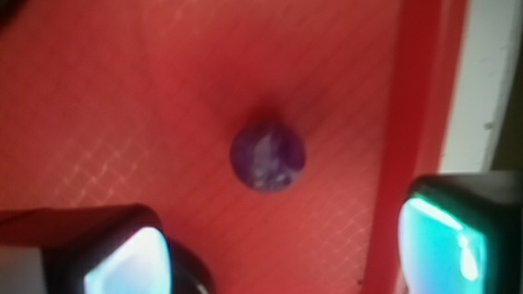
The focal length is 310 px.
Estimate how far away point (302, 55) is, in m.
0.12
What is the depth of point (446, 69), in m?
0.11
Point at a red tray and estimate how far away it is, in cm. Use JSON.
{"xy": [186, 13], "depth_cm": 11.2}
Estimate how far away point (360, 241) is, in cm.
14.9
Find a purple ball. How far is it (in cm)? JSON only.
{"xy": [268, 154], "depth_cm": 10.2}
